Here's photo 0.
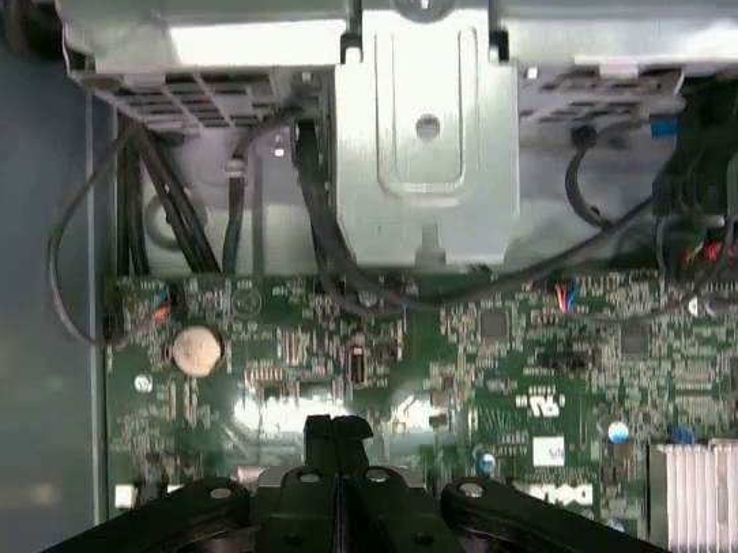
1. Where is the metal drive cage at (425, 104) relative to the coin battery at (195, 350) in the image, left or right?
Right
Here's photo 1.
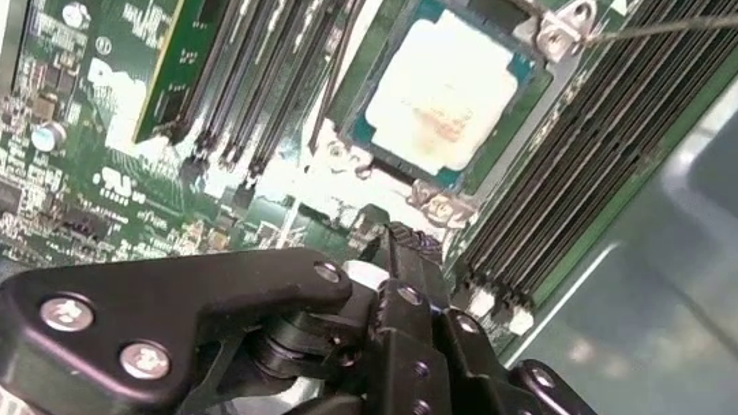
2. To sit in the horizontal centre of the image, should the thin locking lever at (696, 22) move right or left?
Left
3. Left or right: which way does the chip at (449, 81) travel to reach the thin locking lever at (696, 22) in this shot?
Right
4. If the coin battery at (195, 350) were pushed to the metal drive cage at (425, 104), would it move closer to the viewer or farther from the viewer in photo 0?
Closer
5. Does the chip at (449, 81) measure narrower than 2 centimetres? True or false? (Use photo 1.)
False
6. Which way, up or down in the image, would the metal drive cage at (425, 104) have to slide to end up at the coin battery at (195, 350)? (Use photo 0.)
Down
